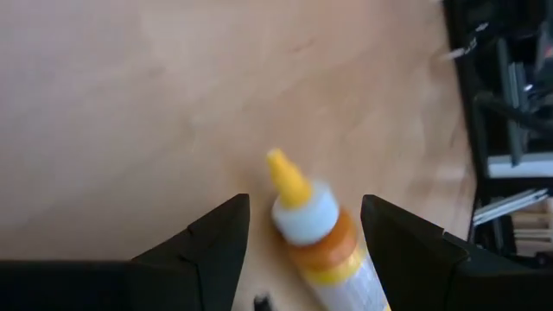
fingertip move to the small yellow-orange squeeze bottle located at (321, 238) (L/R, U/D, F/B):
Right 1 cm, down 2 cm and forward 1 cm.
